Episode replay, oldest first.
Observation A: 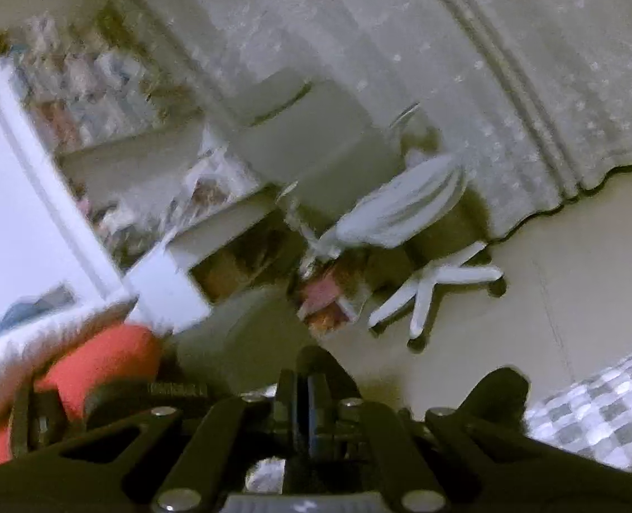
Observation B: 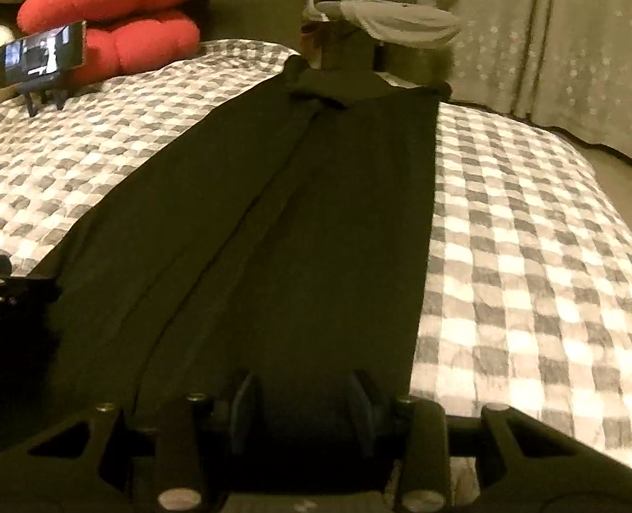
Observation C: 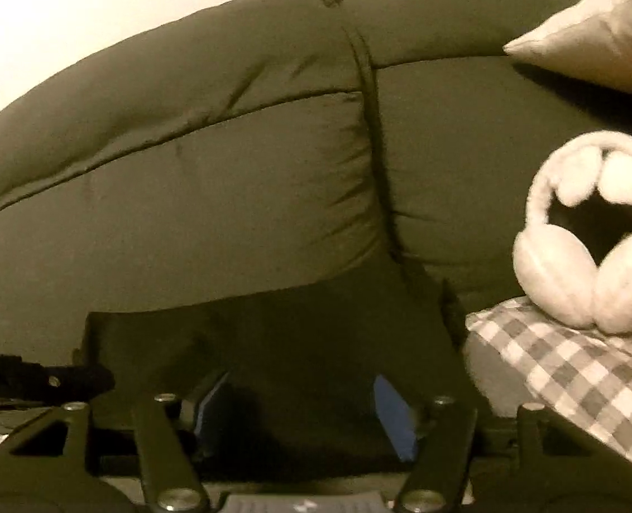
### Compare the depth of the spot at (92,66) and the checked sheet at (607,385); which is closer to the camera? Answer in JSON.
{"estimate": "checked sheet at (607,385)"}

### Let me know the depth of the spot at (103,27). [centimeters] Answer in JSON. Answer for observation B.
{"estimate_cm": 57}

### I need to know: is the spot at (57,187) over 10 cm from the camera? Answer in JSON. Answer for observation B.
{"estimate": true}

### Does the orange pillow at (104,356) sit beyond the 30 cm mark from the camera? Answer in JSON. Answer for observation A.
{"estimate": true}

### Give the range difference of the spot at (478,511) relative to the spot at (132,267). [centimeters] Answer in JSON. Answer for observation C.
{"estimate_cm": -30}

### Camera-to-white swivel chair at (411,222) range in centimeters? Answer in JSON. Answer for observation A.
{"estimate_cm": 118}

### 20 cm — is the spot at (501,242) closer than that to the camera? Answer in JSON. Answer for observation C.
{"estimate": false}

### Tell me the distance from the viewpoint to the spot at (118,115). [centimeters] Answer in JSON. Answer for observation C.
{"estimate_cm": 40}

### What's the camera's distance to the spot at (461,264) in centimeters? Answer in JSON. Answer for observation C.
{"estimate_cm": 40}

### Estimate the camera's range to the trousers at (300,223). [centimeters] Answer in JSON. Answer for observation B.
{"estimate_cm": 24}

